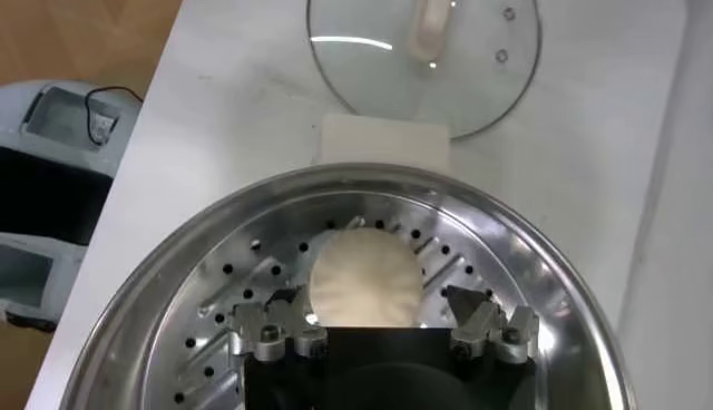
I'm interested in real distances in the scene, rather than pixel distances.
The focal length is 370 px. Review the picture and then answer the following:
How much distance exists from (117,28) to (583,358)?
58.26 inches

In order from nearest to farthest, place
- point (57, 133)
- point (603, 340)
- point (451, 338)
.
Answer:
point (451, 338) → point (603, 340) → point (57, 133)

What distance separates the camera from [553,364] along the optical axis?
0.254m

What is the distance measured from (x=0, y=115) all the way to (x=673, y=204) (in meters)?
1.306

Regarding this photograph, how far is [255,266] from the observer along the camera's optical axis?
0.250m

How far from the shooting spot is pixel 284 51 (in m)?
0.418

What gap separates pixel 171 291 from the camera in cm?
23.2

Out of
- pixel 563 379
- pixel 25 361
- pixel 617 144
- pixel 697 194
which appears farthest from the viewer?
pixel 25 361

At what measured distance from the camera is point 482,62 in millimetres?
436

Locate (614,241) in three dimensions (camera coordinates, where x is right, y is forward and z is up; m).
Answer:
(0.307, 0.438, -0.042)

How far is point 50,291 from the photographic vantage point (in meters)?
0.843

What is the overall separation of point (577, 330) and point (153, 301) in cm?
26.6

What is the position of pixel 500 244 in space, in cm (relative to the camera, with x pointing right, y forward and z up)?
(9.5, 24.8, -2.6)

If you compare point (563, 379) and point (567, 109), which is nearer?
point (563, 379)

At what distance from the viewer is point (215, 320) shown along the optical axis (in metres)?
0.248

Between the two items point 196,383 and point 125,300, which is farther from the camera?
point 196,383

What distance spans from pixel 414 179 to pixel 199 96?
29.4cm

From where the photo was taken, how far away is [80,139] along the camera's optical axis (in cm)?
91.5

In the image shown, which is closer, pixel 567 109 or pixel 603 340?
pixel 603 340

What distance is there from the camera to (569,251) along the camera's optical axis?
0.431 metres

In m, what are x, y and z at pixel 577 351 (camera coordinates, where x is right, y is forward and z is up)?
(0.128, 0.213, -0.085)

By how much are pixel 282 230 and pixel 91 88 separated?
3.155ft

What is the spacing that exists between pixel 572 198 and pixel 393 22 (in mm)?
299
